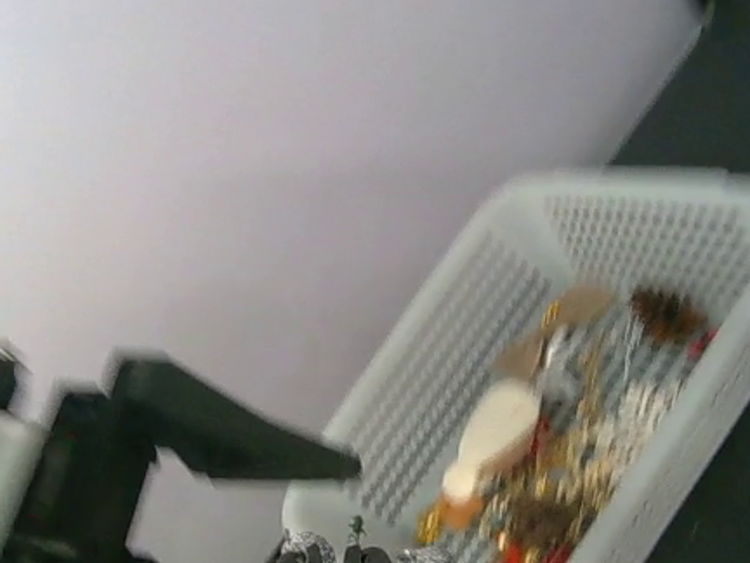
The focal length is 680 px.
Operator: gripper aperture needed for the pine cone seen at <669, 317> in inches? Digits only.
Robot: 1.3
